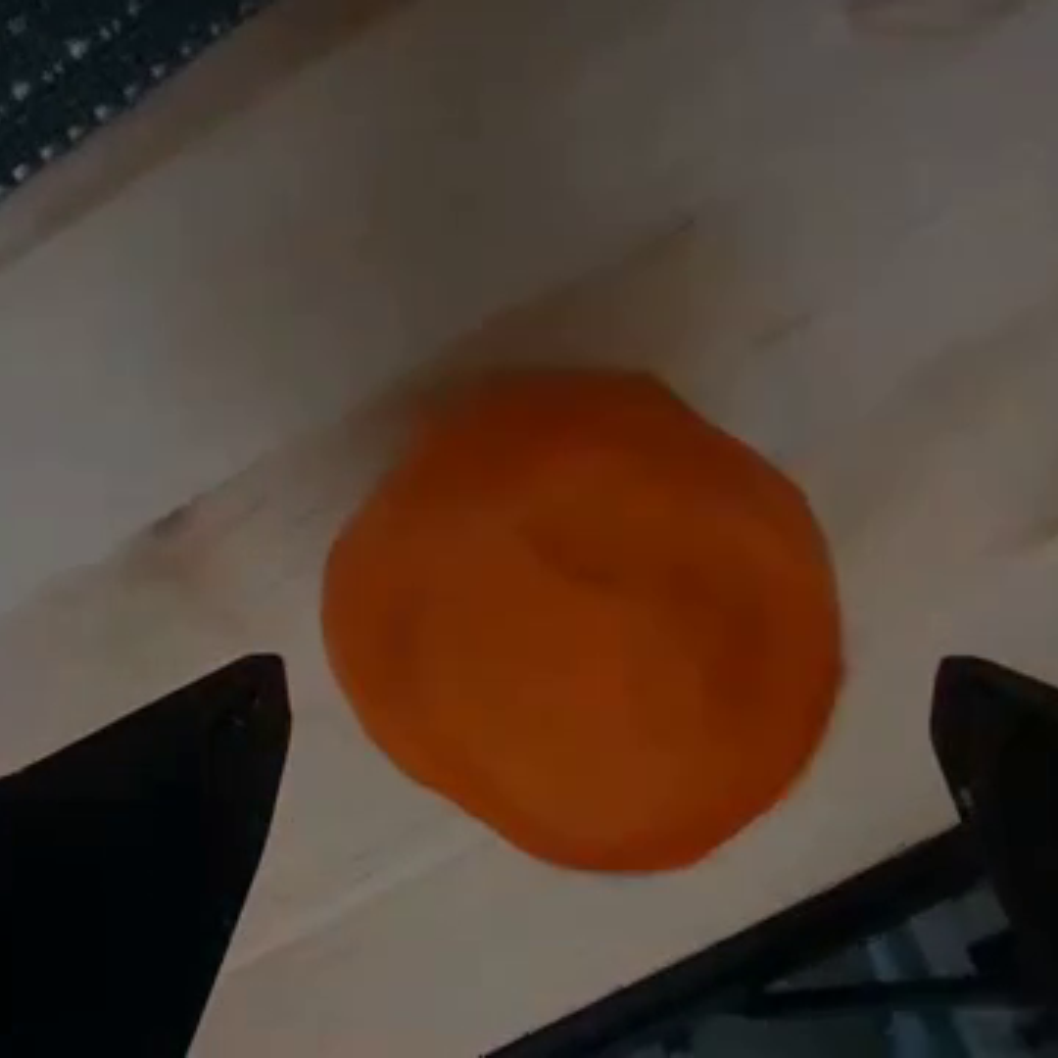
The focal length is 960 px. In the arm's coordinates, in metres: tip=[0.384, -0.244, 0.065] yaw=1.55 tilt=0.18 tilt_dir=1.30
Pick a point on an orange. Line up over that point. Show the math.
Orange: pixel (586, 615)
Spot straight below the gripper: (614, 683)
Offset right in the image: about -0.003 m
Offset up in the image: about 0.008 m
Image right, in the arm's axes = (cos(yaw), sin(yaw)) = (cos(1.55), sin(1.55)) = (0.021, 1.000)
Image up, in the arm's axes = (-sin(yaw), cos(yaw)) = (-1.000, 0.021)
Move = offset right * image right + offset up * image up = -0.003 * (0.021, 1.000) + 0.008 * (-1.000, 0.021) = (-0.008, -0.003) m
Target = tip + move = (0.384, -0.244) + (-0.008, -0.003) = (0.376, -0.247) m
Length of the move = sqrt((-0.008)^2 + (-0.003)^2) = 0.009 m
Already lined up (within 0.02 m)? 0.009 < 0.02, so yes
